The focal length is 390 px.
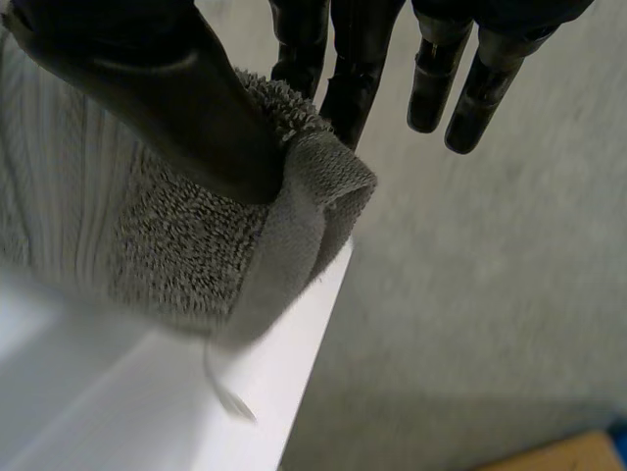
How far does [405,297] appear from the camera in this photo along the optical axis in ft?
2.326

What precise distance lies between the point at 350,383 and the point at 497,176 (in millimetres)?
496

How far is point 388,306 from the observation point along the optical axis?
723 millimetres

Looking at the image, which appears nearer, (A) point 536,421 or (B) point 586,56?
(B) point 586,56

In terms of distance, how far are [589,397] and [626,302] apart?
0.196 m

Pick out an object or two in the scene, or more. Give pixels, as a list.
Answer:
- towel (147, 236)

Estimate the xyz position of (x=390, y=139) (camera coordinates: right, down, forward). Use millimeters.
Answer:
(130, -149, 625)

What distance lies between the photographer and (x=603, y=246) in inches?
23.55

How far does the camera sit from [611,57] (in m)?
0.518

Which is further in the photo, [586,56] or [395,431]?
[395,431]

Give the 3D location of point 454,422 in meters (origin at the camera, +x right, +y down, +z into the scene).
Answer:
(0.291, 0.384, 0.774)

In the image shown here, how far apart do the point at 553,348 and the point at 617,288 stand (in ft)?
0.473

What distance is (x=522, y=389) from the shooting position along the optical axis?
0.712m

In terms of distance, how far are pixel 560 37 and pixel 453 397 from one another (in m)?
0.638

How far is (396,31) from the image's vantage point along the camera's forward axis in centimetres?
57.0

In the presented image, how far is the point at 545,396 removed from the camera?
706 millimetres

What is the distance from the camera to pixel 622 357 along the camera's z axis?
0.648 metres
